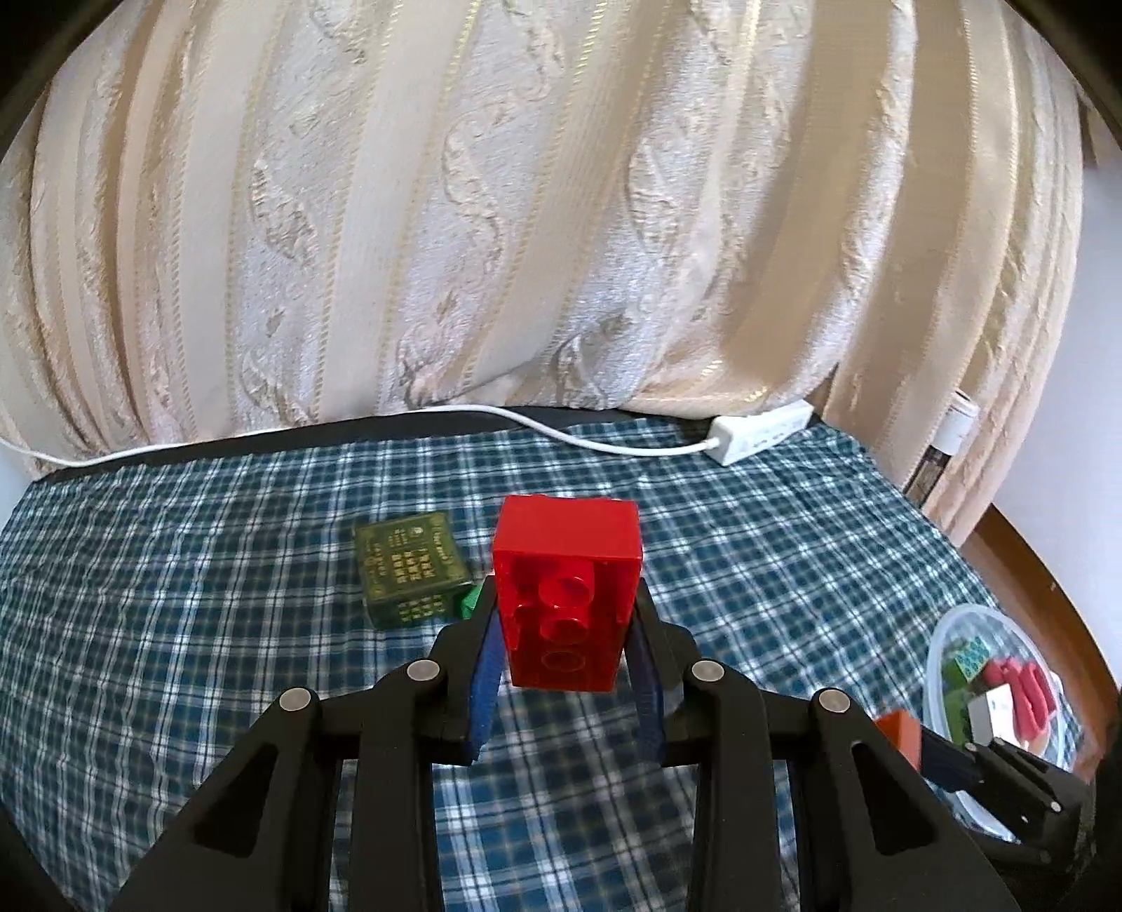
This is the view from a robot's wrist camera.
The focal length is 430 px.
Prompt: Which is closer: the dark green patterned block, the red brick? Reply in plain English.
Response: Going with the red brick.

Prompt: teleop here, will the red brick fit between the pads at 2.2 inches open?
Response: yes

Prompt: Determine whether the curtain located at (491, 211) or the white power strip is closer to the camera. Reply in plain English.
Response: That would be the curtain.

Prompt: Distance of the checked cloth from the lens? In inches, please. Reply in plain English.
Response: The depth is 9.0 inches.

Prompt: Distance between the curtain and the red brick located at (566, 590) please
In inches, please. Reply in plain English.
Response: It's about 13.6 inches.

